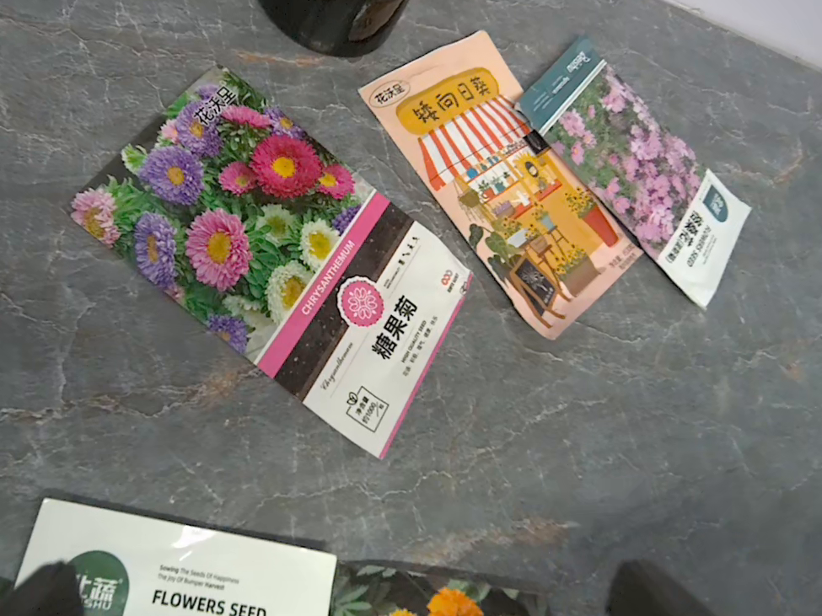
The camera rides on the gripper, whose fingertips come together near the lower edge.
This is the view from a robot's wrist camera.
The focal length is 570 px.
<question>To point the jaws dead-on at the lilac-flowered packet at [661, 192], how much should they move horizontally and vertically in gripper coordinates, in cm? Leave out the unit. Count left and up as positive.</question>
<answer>-22.2, -3.9</answer>
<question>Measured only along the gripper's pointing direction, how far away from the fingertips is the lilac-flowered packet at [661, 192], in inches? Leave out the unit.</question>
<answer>12.0</answer>
